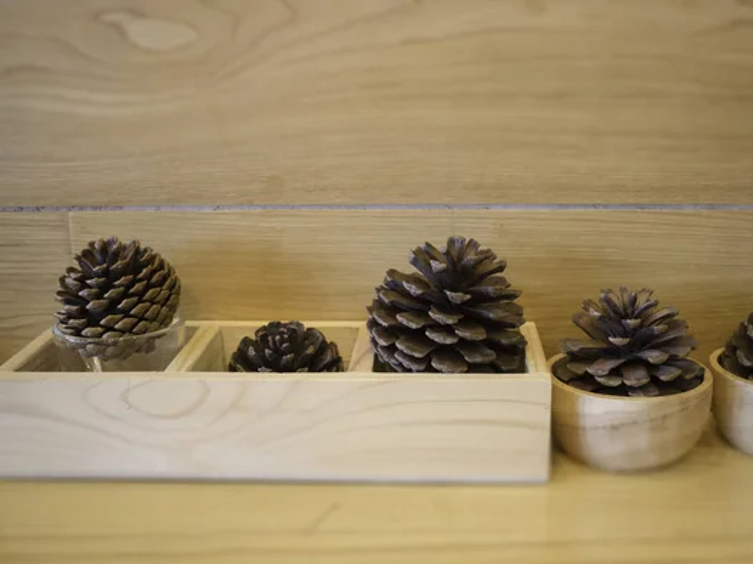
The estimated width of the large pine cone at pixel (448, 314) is 82mm.
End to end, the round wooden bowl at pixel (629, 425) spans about 82mm.
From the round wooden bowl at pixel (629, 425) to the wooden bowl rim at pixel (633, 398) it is 16mm.
